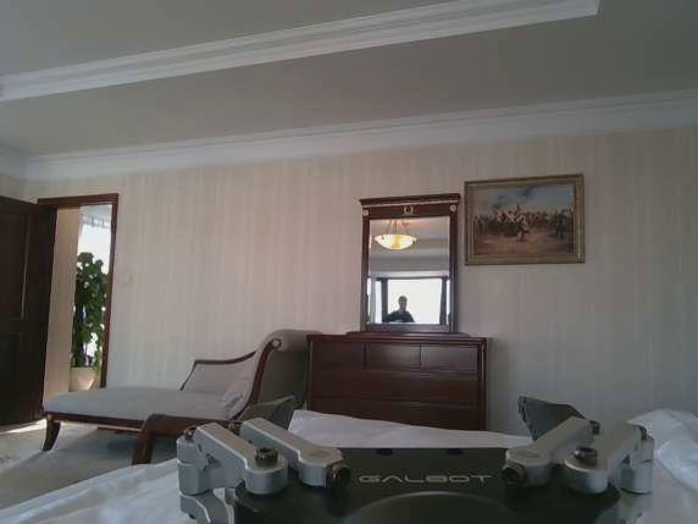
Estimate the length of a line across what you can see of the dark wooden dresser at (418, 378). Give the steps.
Real span ≈ 113.2 cm
Edge pixels: (308, 371), (486, 383)
Span in the image = sqrt((486 - 308)^2 + (383 - 371)^2) = 178 px
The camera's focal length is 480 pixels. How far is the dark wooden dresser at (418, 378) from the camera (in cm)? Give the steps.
Depth = focal length * real span / span in the image = 480 * 113.2 / 178 = 305.3 cm
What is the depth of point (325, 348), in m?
3.100
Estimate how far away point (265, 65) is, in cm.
283.1
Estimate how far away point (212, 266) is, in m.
3.913
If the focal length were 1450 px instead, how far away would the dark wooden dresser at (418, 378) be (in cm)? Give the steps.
Depth = focal length * real span / span in the image = 1450 * 113.2 / 178 = 922.1 cm
